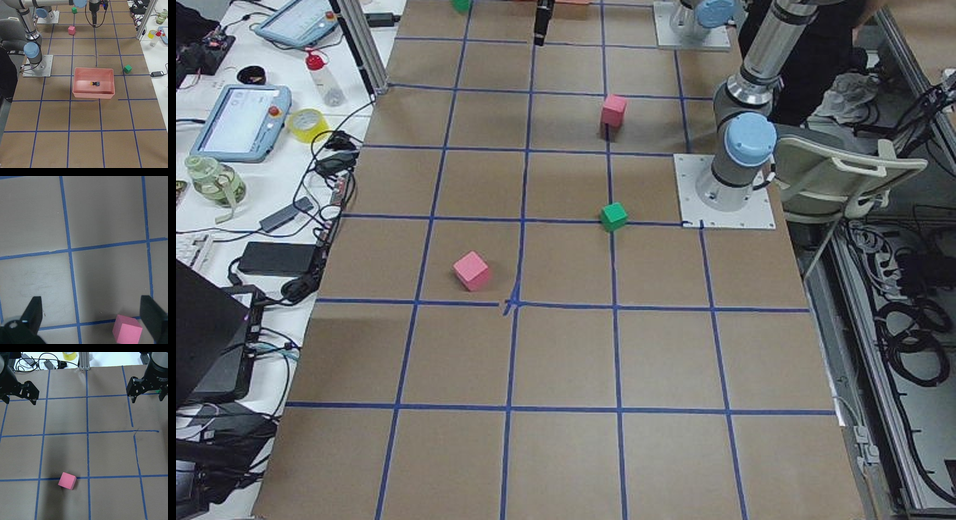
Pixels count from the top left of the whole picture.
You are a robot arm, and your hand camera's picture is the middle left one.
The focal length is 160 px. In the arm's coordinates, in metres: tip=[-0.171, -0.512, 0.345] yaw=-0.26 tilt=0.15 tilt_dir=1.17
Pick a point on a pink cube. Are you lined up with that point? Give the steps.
Pink cube: at (127, 329)
Where the gripper would land: (83, 265)
Error right in the image ≈ 0.118 m
Error up in the image ≈ -0.175 m
Image right, in the arm's axes = (cos(yaw), sin(yaw)) = (cos(-0.26), sin(-0.26)) = (0.966, -0.257)
Image up, in the arm's axes = (-sin(yaw), cos(yaw)) = (0.257, 0.966)
Move = error right × image right + error up × image up = 0.118 × (0.966, -0.257) + (-0.175) × (0.257, 0.966) = (0.069, -0.199) m
Goal = tip + move = (-0.171, -0.512) + (0.069, -0.199) = (-0.102, -0.711) m
Length of the move = √(0.069² + (-0.199)²) = 0.211 m
Lined up (within 0.02 m)? 0.211 ≥ 0.02, so no
